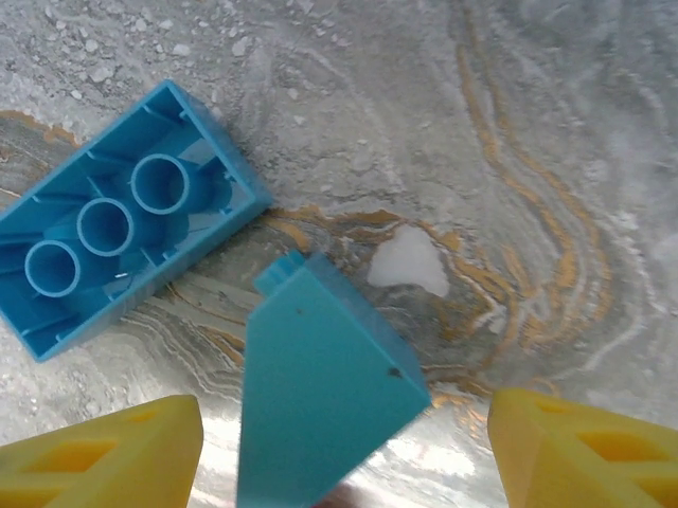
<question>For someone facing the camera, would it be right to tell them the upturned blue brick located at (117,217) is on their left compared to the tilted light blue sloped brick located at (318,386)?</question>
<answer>no</answer>
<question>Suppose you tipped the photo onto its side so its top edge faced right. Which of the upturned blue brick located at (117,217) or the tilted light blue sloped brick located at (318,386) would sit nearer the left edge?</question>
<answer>the tilted light blue sloped brick</answer>
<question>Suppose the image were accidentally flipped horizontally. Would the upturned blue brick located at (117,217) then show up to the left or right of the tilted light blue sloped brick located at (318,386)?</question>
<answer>right</answer>
